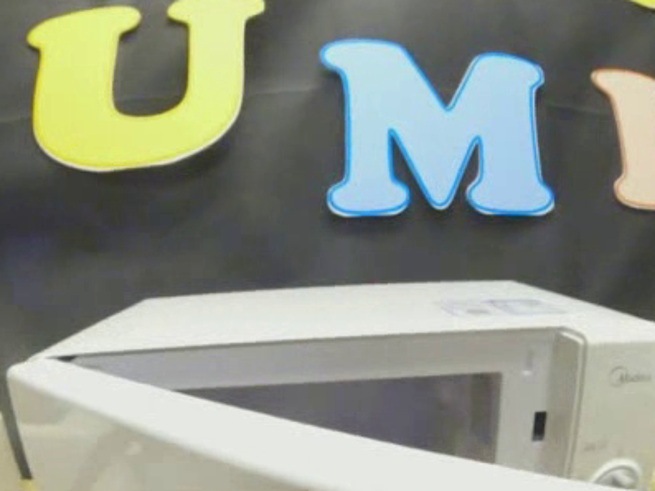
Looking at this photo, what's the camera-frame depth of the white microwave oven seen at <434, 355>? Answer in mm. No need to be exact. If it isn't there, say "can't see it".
315 millimetres
